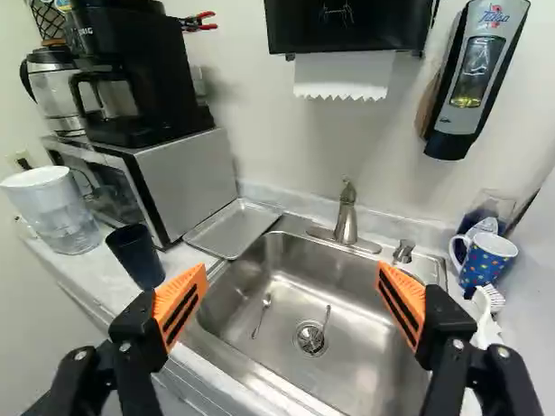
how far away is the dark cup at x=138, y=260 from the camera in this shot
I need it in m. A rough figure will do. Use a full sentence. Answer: The dark cup at x=138, y=260 has a depth from the camera of 0.53 m.
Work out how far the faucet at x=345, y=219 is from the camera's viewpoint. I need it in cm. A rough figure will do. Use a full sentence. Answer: The estimated depth of the faucet at x=345, y=219 from the camera is 51 cm.
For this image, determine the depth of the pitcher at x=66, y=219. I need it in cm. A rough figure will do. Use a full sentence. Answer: The distance from the camera to the pitcher at x=66, y=219 is 67 cm.
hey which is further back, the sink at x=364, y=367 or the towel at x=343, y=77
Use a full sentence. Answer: Of the sink at x=364, y=367 and the towel at x=343, y=77, the more distant from the viewpoint is the sink.
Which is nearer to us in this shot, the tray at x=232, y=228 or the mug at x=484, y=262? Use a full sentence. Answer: Of the tray at x=232, y=228 and the mug at x=484, y=262, the camera is closer to the mug.
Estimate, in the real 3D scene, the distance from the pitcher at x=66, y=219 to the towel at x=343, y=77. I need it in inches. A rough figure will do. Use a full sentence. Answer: The Euclidean distance from the pitcher at x=66, y=219 to the towel at x=343, y=77 measures 34 in.
